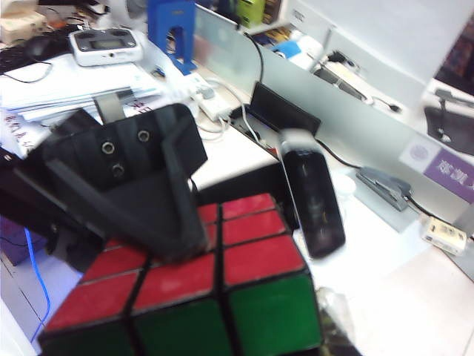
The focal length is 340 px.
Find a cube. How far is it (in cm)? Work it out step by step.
Pixel: (176, 315)
Opposite edges: (132, 319), (218, 304)
Apparent size = √((218 − 132)² + (319 − 304)²) = 87 px
Actual size ≈ 1.8 cm
Depth = focal length × actual size ÷ apparent size = 340 × 1.8 ÷ 87 = 7.0 cm
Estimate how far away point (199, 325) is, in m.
0.07
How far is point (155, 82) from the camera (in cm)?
91.7
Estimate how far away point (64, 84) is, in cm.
81.4
